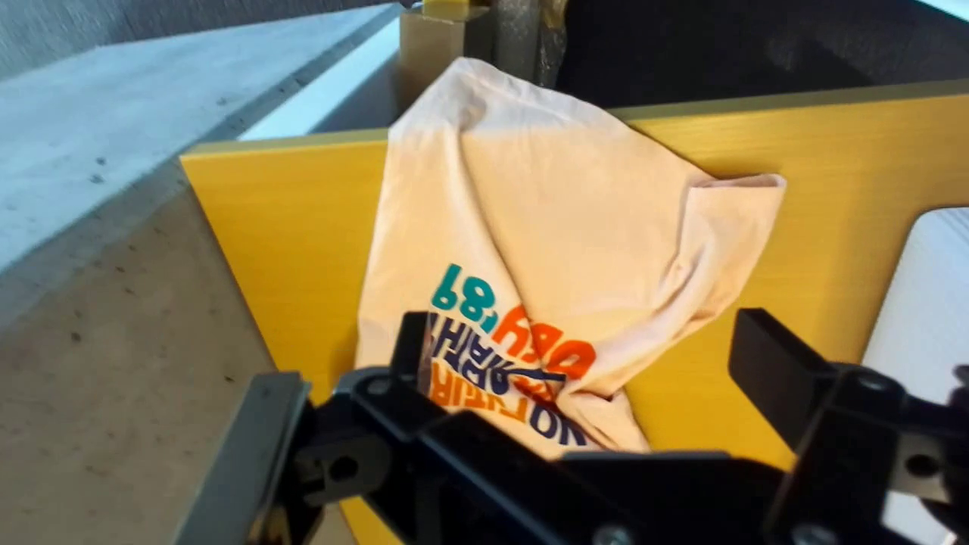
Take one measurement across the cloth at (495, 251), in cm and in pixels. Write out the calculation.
Actual size ≈ 29.0 cm
Opposite edges: (378, 207), (696, 329)
Size in pixels = √((696 - 378)² + (329 - 207)²) = 341 px
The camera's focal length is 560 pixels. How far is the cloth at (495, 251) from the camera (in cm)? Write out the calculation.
Distance = focal length · actual size / size in pixels = 560 · 29.0 / 341 = 47.6 cm
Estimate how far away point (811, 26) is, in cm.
98.9
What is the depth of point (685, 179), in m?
0.408
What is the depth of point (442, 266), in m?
0.492
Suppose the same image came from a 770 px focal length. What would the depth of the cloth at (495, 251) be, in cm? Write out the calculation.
Distance = focal length · actual size / size in pixels = 770 · 29.0 / 341 = 65.5 cm
